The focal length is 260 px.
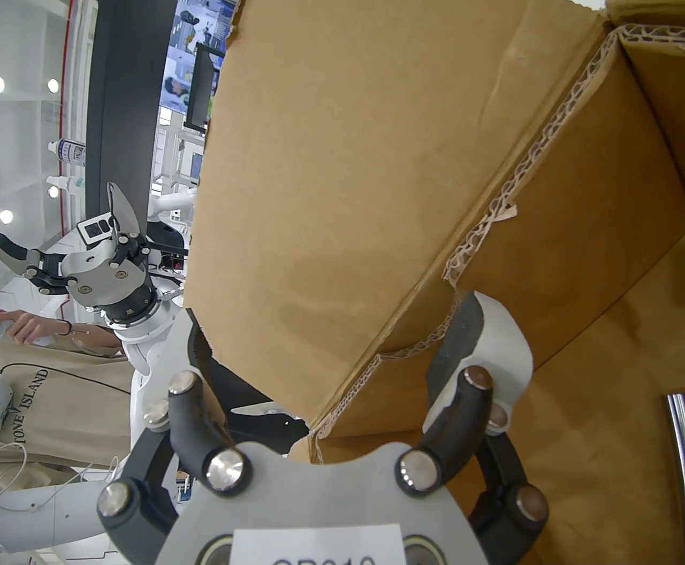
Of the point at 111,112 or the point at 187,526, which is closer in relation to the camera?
the point at 187,526

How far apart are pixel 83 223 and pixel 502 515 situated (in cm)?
47.0

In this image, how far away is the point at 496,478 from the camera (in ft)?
0.24

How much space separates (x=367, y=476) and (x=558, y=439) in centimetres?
20.4

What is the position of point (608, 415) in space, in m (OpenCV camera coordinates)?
(0.180, 0.090, 0.155)

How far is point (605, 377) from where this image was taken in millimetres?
162

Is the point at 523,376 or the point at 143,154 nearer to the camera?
the point at 523,376

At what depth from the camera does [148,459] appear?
0.234 ft

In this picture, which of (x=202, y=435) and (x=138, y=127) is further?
(x=138, y=127)

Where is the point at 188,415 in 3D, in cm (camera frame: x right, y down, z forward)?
(-4.2, 3.9, 7.4)

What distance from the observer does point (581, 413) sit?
168mm

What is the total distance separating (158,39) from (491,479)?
82.4 centimetres

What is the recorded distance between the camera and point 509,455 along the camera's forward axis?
0.248 feet

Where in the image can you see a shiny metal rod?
(675, 427)

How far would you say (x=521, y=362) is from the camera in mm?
75

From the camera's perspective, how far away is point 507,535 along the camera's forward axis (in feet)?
0.20

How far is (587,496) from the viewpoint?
0.15 m

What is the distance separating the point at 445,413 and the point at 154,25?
77.4 centimetres
